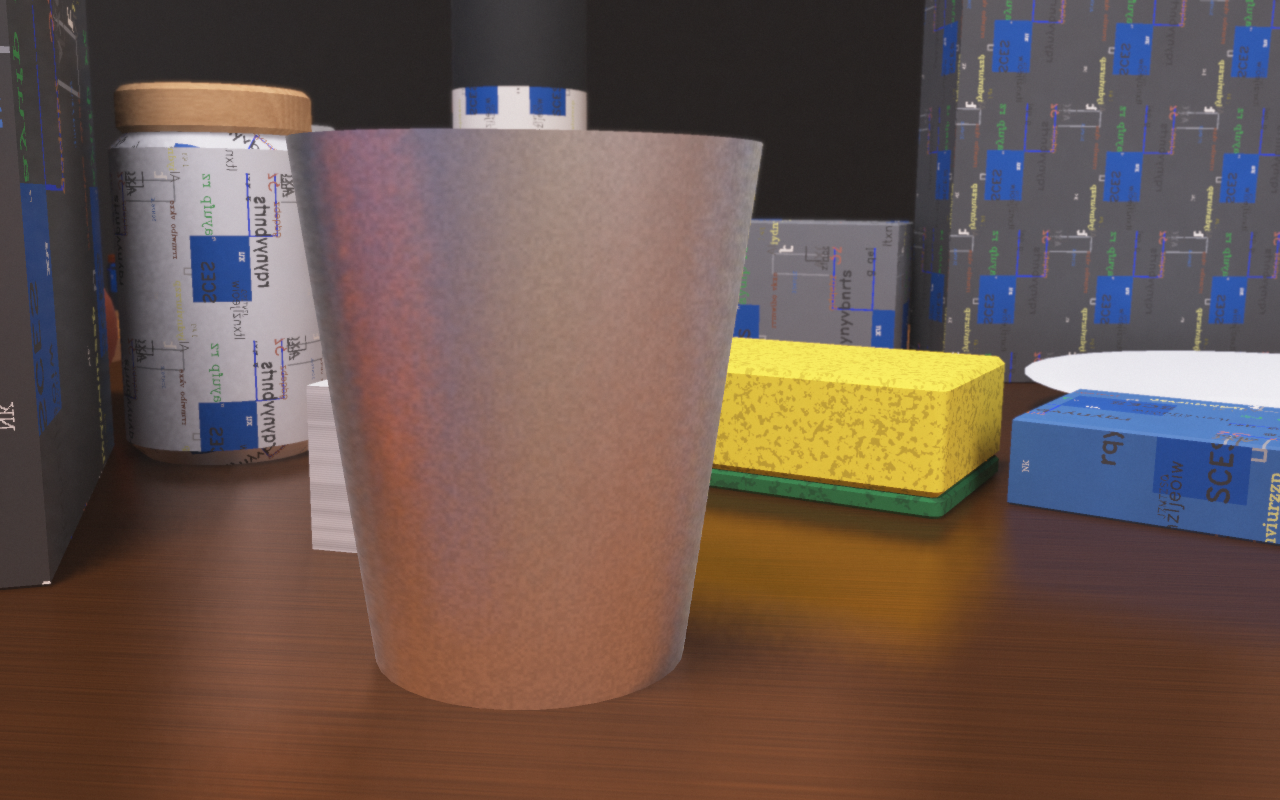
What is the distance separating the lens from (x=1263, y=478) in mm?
311

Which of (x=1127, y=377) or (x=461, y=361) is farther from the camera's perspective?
(x=1127, y=377)

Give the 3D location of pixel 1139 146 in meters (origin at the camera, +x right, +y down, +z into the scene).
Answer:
(0.242, -0.123, 0.572)

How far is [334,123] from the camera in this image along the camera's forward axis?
3.84 m

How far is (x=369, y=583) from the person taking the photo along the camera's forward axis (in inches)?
8.55

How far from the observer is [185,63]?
141.66 inches

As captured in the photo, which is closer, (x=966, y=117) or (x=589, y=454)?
(x=589, y=454)

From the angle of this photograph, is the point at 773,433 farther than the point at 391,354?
Yes

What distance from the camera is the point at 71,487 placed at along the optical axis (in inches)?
12.16

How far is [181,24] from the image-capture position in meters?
3.58

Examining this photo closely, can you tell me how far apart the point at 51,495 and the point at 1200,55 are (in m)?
0.53

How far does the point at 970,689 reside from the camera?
0.715 ft

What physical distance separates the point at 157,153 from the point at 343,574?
0.17 meters

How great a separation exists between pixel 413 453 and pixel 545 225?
0.148 ft

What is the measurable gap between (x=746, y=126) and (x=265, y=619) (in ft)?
14.77

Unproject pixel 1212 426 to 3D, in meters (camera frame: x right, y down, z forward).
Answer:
(0.163, 0.008, 0.336)

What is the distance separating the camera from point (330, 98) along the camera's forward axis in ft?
12.53

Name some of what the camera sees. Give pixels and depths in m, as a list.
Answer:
- cup (525, 392): 0.190 m
- sponge (858, 425): 0.340 m
